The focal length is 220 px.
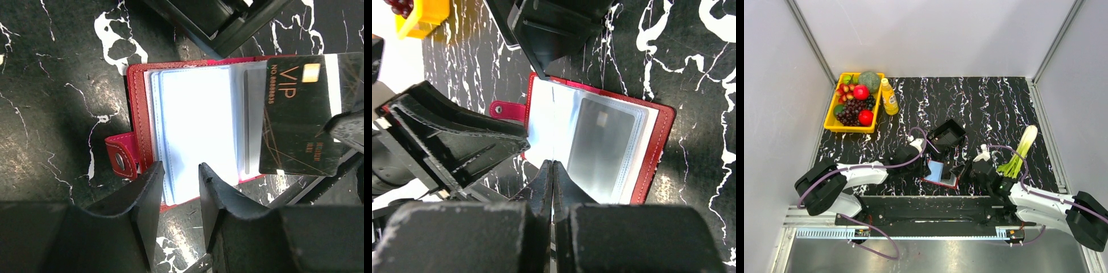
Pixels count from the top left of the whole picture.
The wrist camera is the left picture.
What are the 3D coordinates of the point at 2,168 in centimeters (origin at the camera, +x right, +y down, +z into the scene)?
(-9.7, 1.6, 11.8)

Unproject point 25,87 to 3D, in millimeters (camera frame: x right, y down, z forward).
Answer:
(-83, -27, 115)

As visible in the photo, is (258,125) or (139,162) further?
(258,125)

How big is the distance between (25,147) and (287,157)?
0.17 metres

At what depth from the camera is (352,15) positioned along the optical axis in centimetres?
23.1

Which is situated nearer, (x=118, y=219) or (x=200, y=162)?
(x=118, y=219)

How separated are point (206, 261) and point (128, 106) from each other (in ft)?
0.52

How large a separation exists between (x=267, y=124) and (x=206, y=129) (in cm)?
4.2

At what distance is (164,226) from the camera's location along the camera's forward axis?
6.80 inches

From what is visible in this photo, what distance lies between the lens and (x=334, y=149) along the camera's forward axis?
0.15m

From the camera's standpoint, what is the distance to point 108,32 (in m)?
0.13

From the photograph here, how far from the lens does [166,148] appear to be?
147 mm

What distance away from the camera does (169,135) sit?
5.75 inches

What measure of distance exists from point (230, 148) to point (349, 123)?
0.254 ft

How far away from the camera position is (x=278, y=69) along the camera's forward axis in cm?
13.6

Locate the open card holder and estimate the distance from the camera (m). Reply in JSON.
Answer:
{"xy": [142, 114], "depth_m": 0.139}

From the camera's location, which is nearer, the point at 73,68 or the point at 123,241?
the point at 123,241

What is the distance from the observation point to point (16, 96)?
0.376 feet

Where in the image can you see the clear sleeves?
(196, 131)
